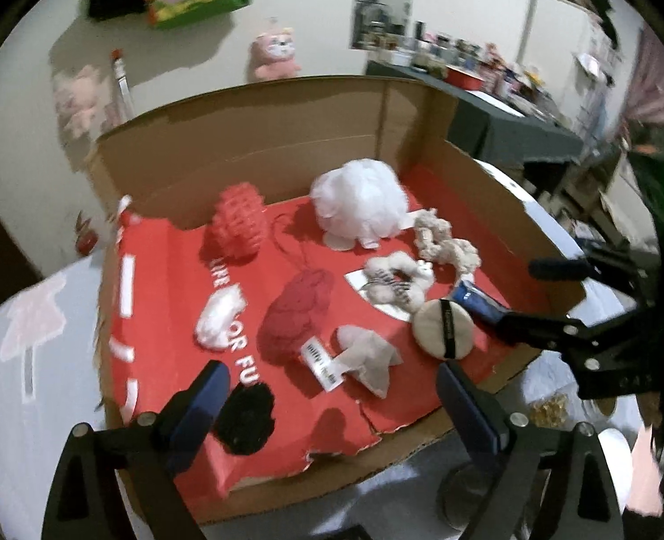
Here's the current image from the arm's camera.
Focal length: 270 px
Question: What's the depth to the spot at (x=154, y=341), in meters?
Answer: about 0.163 meters

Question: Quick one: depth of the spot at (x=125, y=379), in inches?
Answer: about 5.1 inches

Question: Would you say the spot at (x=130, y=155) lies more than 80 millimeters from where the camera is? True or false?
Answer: true

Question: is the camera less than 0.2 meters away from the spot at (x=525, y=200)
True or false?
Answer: false

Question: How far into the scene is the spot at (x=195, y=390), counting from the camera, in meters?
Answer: about 0.080 meters

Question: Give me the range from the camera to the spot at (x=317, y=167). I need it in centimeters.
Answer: about 28.4 centimeters

